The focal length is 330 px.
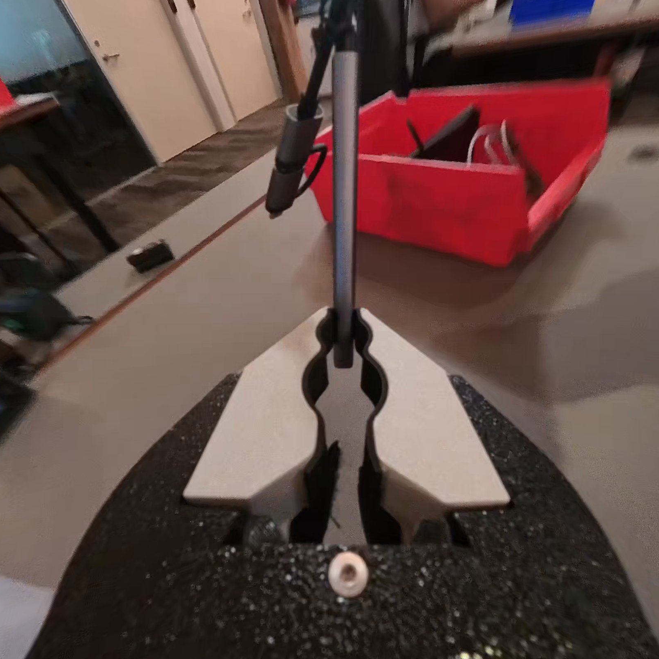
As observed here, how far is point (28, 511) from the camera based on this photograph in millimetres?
278

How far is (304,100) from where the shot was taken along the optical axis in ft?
0.35

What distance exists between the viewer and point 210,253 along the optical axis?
51.6 centimetres

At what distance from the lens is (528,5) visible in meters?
1.29

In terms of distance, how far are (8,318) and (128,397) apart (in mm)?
237

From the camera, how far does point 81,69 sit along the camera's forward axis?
3.15m

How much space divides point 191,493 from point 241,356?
285 millimetres

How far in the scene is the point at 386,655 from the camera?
1.57 inches

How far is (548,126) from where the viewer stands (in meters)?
0.39

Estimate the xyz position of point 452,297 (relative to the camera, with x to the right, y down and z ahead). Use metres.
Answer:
(0.123, -0.031, 0.326)

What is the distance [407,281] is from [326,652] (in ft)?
1.13

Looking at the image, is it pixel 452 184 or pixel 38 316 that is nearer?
pixel 452 184

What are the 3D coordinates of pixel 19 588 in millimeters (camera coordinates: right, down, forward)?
(-193, 163, 209)

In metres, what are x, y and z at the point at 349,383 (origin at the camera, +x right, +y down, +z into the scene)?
(0.019, 0.048, 0.285)

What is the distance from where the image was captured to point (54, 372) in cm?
40.2

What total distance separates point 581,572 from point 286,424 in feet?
0.20

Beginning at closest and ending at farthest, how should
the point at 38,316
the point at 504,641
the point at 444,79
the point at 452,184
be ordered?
1. the point at 504,641
2. the point at 452,184
3. the point at 38,316
4. the point at 444,79

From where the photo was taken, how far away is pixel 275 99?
15.745 ft

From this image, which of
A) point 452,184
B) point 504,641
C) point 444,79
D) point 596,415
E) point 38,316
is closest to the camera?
point 504,641

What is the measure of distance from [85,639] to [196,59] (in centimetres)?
492.4

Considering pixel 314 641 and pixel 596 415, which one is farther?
pixel 596 415

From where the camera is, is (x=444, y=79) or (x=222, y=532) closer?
(x=222, y=532)

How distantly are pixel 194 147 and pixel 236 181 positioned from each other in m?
3.99
